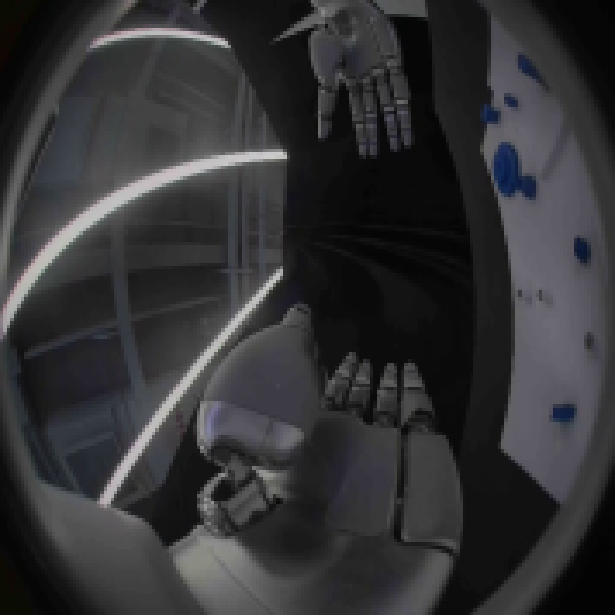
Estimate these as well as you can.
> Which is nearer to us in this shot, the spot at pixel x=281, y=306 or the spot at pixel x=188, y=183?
spot at pixel x=281, y=306
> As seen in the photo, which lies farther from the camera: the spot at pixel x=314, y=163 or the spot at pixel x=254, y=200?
spot at pixel x=254, y=200
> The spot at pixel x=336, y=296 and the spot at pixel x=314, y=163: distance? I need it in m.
0.98
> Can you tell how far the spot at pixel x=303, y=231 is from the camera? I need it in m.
1.37
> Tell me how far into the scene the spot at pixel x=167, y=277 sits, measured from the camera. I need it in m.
1.69
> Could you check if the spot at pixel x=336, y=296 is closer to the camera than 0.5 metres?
no
